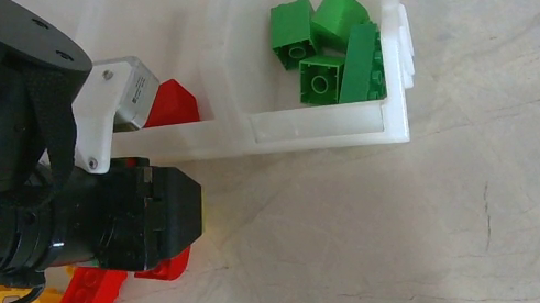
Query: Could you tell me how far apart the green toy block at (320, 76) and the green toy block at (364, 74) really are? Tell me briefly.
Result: ~3.5 centimeters
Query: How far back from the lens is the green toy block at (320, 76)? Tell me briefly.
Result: It's 31.0 centimeters away.
